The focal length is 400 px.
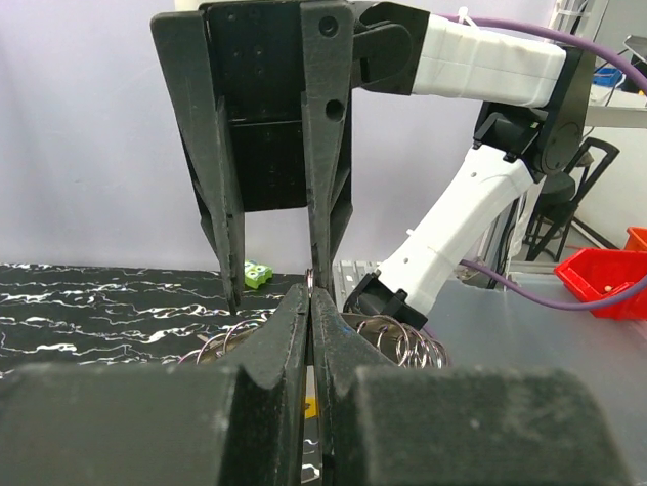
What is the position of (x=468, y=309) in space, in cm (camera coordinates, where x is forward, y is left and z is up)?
(69.3, -24.9, -11.4)

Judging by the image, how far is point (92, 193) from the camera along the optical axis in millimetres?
675

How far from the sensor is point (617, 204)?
8.449 ft

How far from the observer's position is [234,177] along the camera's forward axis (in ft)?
0.639

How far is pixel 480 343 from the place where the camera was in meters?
0.616

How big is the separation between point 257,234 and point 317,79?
581mm

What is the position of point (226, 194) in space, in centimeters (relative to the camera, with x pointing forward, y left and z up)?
(16.7, 4.0, 2.0)

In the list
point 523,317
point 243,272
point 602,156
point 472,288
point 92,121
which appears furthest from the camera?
point 602,156

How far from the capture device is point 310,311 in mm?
126

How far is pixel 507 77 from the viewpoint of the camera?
36.2cm

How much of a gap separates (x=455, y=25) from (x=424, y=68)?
4.4cm

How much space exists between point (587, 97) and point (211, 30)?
15.47 inches

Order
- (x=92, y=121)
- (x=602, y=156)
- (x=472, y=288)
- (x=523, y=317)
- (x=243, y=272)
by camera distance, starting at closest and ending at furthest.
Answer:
(x=243, y=272), (x=92, y=121), (x=523, y=317), (x=472, y=288), (x=602, y=156)

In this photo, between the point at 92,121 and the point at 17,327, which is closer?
the point at 17,327

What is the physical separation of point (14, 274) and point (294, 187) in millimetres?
693

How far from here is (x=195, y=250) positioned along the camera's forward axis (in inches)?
28.97

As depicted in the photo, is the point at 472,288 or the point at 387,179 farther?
the point at 472,288

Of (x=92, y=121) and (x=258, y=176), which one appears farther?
(x=92, y=121)

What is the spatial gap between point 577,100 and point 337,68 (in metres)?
0.341

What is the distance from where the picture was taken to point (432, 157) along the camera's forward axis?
0.682m

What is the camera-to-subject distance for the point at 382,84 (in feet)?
0.953

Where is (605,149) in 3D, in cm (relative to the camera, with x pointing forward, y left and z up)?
(165.9, -116.1, 38.6)

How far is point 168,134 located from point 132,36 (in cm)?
14.3
